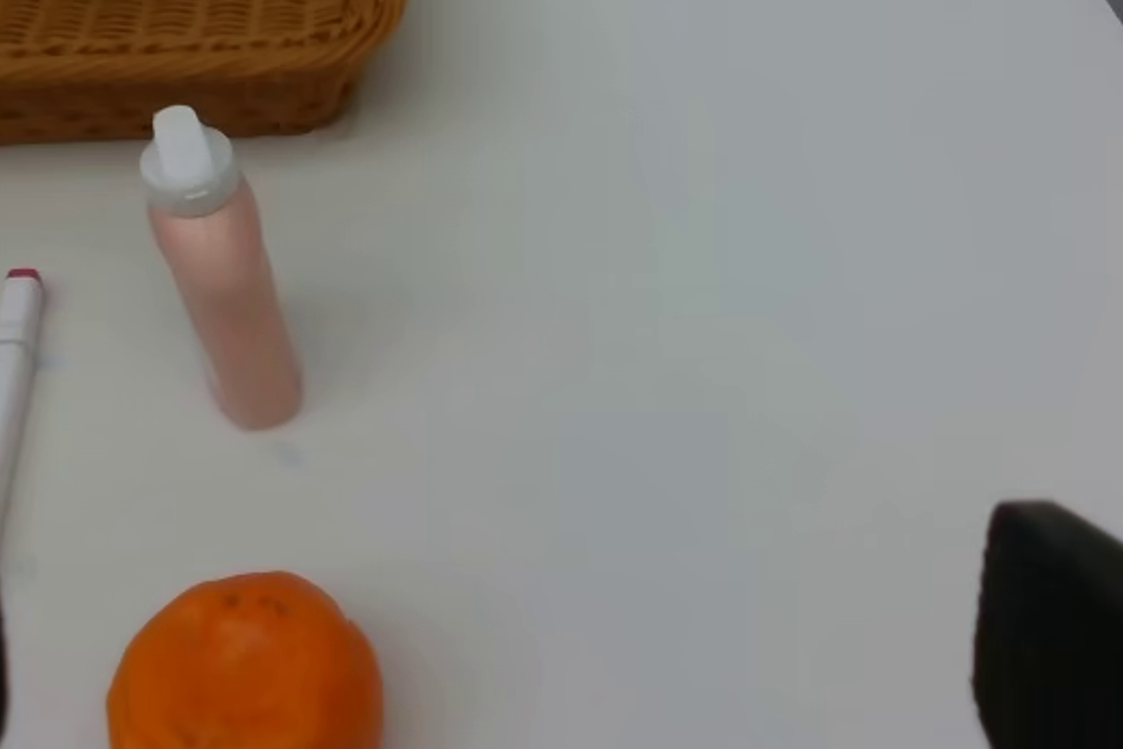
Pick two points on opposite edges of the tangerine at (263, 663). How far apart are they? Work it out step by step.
Actual span ≈ 6.9 cm
Opposite edges: (119, 663), (377, 663)
Apparent span = 377 − 119 = 258 px
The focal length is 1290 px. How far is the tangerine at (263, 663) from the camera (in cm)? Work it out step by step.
Distance from the camera = focal length × actual span / apparent span = 1290 × 6.9 / 258 = 34.5 cm
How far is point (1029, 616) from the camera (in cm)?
10.9
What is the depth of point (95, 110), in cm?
52.7
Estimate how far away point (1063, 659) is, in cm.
10.4
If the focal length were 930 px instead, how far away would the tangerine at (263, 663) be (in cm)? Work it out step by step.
Distance from the camera = focal length × actual span / apparent span = 930 × 6.9 / 258 = 24.9 cm
